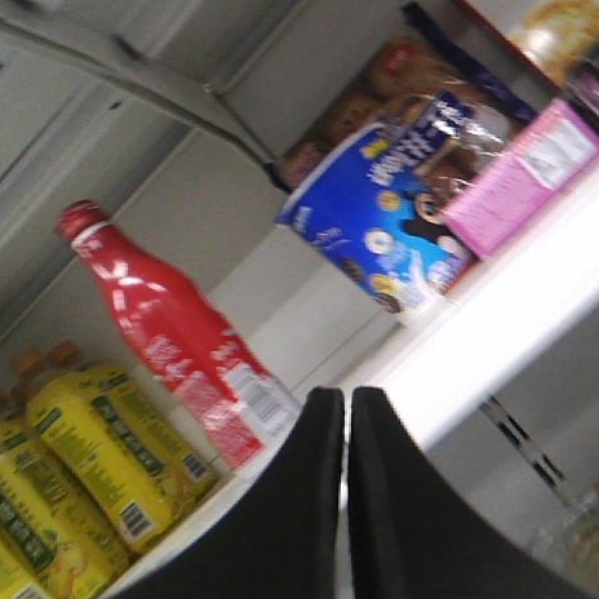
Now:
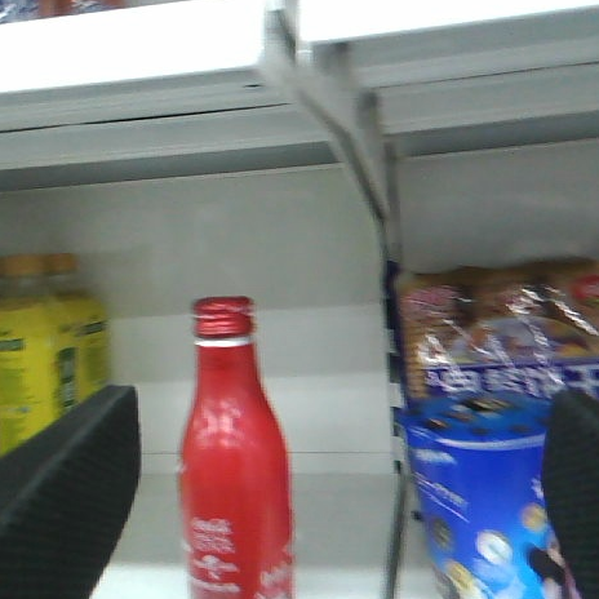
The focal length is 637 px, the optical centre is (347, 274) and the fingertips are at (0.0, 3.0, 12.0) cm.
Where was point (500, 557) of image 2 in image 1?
[389, 244]
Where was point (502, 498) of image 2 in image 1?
[360, 204]
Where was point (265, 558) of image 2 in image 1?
[206, 342]
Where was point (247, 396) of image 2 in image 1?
[126, 255]
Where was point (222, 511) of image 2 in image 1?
[155, 330]
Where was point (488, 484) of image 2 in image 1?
[343, 202]
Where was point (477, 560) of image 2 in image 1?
[378, 260]
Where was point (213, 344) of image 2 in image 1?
[80, 240]
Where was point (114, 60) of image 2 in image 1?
out of view
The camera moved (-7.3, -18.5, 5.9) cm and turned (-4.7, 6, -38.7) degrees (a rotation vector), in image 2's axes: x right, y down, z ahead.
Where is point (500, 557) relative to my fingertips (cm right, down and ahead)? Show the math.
Match in image 1: (389, 244)
Lens distortion: small
Corrected for the turn = (389, 244) rotated by (4.7, -6, 38.7) degrees = (354, 207)
Shift in y = 207 - 557 = -350 px
Pixels from centre = 207 - 274 = -67 px
Depth = (focal length * move down - pixels from centre * move ahead) / shift = (637 * (-18.5) - (-67) * 5.9) / (-350) = (-11784.5 - (-395.3)) / (-350) = -11389.2 / (-350) = 32.5 cm
Right of the camera ~ 7.8 cm
Down from the camera ~ 14.3 cm
Offset = (right, down, depth) - fingertips = (7.8, 14.3, 32.5) - (0.0, 3.0, 12.0) = (7.8, 11.3, 20.5) cm
Between the fingers? no
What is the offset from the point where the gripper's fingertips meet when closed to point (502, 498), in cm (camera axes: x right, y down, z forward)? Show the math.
Match in image 1: (360, 204)
Lens distortion: small
Corrected for the turn = (360, 204) rotated by (4.7, -6, 38.7) degrees = (357, 157)
Shift in y = 157 - 498 = -341 px
Pixels from centre = 157 - 274 = -117 px
Depth = (focal length * move down - pixels from centre * move ahead) / shift = (637 * (-18.5) - (-117) * 5.9) / (-341) = (-11784.5 - (-690.3)) / (-341) = -11094.2 / (-341) = 32.5 cm
Right of the camera = (x - centre x) * depth / focal length = (502 - 347) * 32.5 / 637 = 7.9 cm
Down from the camera = (y - centre y) * depth / focal length = (498 - 274) * 32.5 / 637 = 11.4 cm
Offset = (right, down, depth) - fingertips = (7.9, 11.4, 32.5) - (0.0, 3.0, 12.0) = (7.9, 8.4, 20.5) cm
Between the fingers? no
